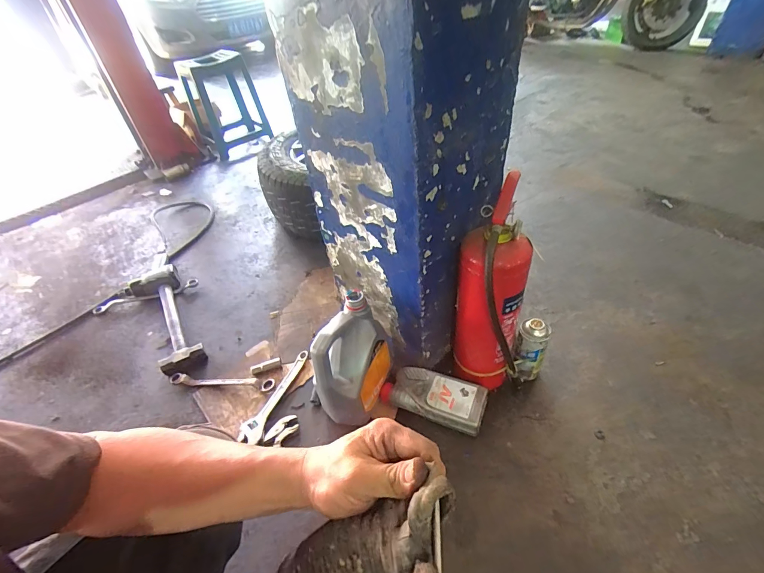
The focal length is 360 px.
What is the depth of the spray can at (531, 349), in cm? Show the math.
Edge pixels: (537, 318), (525, 381)
Physical span parallel to the image plane ≈ 14.9 cm
Span in pixels = sqrt((537 - 525)^2 + (381 - 318)^2) = 64 px
Depth = focal length * physical span / span in pixels = 360 * 14.9 / 64 = 83.8 cm
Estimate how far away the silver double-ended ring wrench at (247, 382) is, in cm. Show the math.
Edge pixels: (169, 380), (275, 386)
Physical span parallel to the image plane ≈ 27.9 cm
Span in pixels = sqrt((275 - 169)^2 + (386 - 380)^2) = 106 px
Depth = focal length * physical span / span in pixels = 360 * 27.9 / 106 = 94.8 cm
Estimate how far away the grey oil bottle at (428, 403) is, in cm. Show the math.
Edge pixels: (386, 383), (482, 419)
Physical span parallel to the image plane ≈ 23.6 cm
Span in pixels = sqrt((482 - 386)^2 + (419 - 383)^2) = 103 px
Depth = focal length * physical span / span in pixels = 360 * 23.6 / 103 = 82.5 cm
